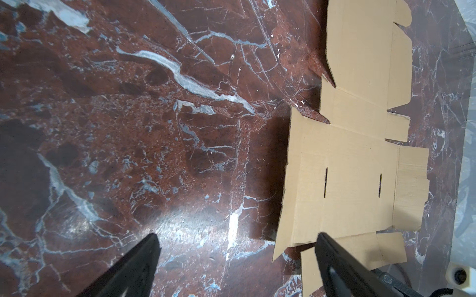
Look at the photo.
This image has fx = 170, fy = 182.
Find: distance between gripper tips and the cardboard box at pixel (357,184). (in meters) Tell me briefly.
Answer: About 0.247 m from the cardboard box at pixel (357,184).
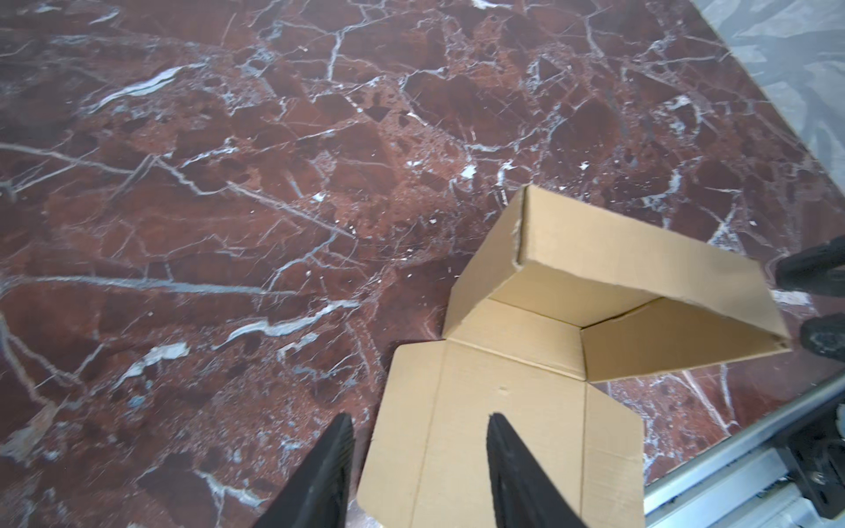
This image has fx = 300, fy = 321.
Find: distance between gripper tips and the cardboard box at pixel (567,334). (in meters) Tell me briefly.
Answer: About 0.259 m from the cardboard box.
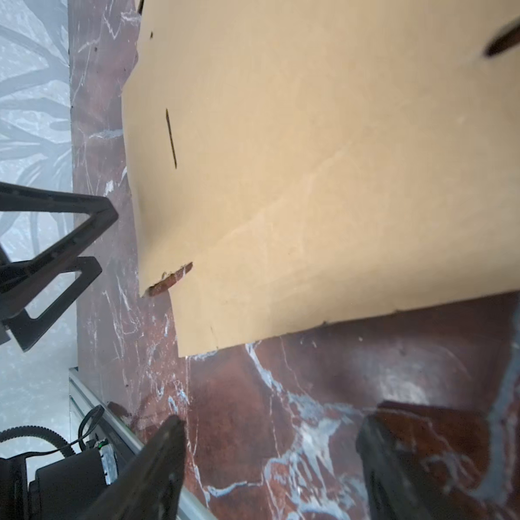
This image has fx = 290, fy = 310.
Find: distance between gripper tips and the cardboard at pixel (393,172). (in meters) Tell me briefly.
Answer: About 0.084 m from the cardboard.
